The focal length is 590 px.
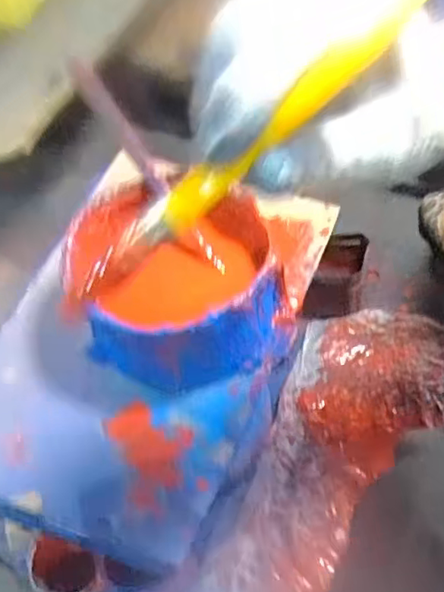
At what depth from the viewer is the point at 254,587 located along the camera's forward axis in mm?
608

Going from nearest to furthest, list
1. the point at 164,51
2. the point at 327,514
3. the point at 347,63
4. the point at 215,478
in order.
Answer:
the point at 347,63, the point at 215,478, the point at 327,514, the point at 164,51

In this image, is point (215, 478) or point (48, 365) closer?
point (215, 478)

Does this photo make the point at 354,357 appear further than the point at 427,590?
Yes

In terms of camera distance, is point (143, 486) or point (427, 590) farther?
point (143, 486)

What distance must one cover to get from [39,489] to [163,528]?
0.109m

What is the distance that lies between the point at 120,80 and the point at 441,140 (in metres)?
0.814

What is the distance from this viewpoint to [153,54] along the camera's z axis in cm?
97.4

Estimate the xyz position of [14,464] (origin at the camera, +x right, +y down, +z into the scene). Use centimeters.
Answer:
(-17.3, 14.4, 49.9)

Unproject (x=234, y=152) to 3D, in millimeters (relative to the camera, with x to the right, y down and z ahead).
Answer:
(6, -49, 226)

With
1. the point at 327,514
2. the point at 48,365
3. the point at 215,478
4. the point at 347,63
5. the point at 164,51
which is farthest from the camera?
the point at 164,51

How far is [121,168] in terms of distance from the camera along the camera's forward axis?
0.663 meters

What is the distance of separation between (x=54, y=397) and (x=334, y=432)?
1.119ft

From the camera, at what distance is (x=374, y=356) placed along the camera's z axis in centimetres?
75.7

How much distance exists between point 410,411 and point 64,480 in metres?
0.428

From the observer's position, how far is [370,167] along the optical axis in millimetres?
249

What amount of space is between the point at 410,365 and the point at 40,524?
48.5 centimetres

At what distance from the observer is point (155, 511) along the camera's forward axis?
45.5cm

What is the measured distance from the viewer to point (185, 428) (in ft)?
1.639

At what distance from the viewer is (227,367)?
513mm

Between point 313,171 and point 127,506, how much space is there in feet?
1.075

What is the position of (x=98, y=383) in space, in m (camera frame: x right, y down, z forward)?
(-0.107, 0.080, 0.528)

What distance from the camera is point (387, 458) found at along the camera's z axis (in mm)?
673
